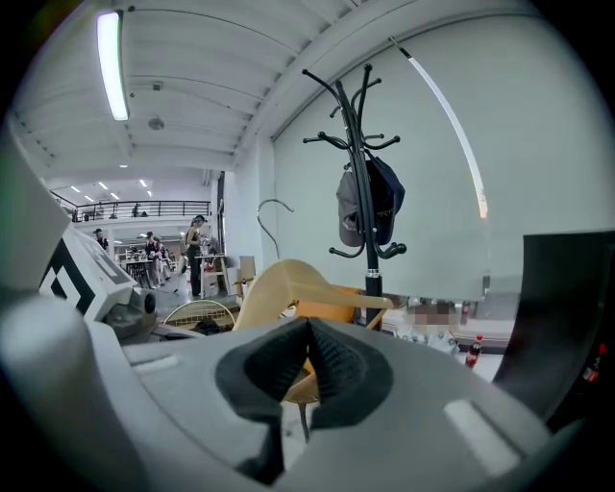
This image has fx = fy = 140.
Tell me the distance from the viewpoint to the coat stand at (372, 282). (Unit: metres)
~0.384 metres.
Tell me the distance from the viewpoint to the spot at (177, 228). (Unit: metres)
~5.043 metres.
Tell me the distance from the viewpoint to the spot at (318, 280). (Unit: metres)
~0.162 metres.
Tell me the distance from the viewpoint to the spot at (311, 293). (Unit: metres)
~0.154 metres.
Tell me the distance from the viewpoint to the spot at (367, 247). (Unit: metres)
~0.398 metres.
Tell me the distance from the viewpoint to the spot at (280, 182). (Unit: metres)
~1.607 metres.
